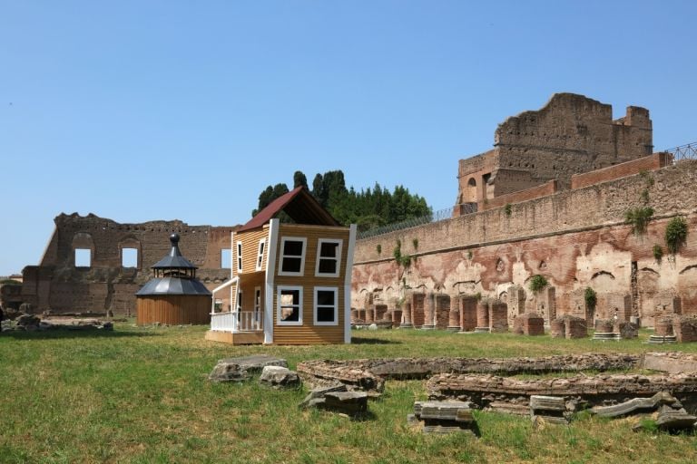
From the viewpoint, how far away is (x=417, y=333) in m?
25.3

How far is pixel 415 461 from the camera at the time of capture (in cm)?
641

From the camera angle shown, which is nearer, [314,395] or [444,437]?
[444,437]

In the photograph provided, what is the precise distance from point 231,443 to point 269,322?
472 inches

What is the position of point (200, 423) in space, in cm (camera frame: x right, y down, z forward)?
(-163, 211, 793)

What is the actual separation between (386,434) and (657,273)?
1665 centimetres

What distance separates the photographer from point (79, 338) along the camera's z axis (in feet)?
69.2

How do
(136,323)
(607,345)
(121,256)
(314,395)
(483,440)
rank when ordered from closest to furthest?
(483,440), (314,395), (607,345), (136,323), (121,256)

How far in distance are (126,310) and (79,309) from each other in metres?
3.40

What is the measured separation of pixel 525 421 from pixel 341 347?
1010cm

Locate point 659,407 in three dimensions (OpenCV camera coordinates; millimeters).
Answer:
(3478, 1965, 8062)

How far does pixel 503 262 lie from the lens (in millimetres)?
29844

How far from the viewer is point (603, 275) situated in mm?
23688

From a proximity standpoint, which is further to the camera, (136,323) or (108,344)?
(136,323)

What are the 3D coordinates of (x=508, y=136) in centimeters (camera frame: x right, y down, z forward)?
(955, -571, 4297)

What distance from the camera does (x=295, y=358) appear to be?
572 inches

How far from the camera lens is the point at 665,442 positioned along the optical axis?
710 centimetres

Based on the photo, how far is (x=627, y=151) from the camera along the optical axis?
150ft

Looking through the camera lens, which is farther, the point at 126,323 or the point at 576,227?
the point at 126,323

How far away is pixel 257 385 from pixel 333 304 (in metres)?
10.0

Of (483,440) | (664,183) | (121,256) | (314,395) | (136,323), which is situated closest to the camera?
(483,440)

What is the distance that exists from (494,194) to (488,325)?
17197 mm

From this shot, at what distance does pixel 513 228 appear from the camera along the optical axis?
29375mm
